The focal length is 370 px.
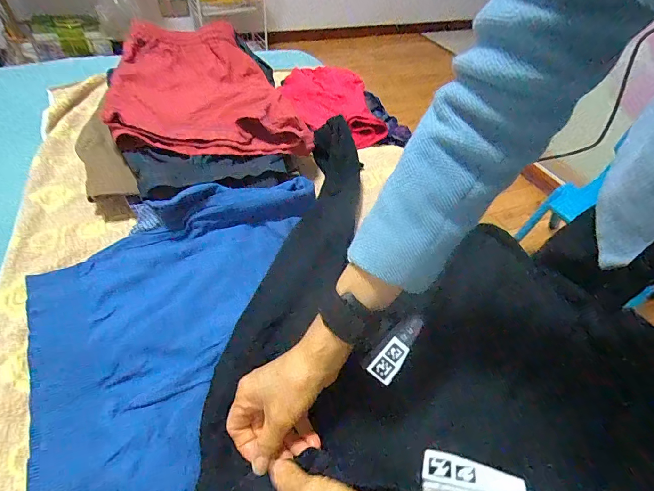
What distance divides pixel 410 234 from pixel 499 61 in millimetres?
125

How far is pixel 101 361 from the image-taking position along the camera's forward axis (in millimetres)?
367

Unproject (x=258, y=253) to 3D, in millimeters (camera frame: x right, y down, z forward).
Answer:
(-90, 11, 481)

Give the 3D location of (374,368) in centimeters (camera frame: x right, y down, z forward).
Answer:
(4.0, 10.4, 31.3)

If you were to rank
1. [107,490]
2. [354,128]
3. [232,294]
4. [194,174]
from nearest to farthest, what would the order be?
[107,490], [232,294], [194,174], [354,128]

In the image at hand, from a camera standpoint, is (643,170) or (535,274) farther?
(535,274)

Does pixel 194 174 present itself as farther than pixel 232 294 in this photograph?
Yes

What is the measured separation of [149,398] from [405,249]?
27.6cm

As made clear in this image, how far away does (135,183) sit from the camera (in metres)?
0.50

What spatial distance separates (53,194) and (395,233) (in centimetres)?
51.7

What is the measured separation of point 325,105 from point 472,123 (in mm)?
560

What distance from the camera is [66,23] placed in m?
1.58

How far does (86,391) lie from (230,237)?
9.19 inches

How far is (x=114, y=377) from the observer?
1.177 ft

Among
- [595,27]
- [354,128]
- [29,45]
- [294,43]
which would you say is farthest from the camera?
[294,43]

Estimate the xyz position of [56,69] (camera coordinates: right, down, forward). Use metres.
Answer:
(-0.661, -0.430, 0.884)

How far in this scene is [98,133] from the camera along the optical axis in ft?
1.76

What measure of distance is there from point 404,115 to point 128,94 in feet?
6.19

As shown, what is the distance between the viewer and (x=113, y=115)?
48.3cm

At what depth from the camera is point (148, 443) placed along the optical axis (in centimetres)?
31.9

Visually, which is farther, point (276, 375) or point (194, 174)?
point (194, 174)

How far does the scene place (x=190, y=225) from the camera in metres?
0.48

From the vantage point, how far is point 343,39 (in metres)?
2.44
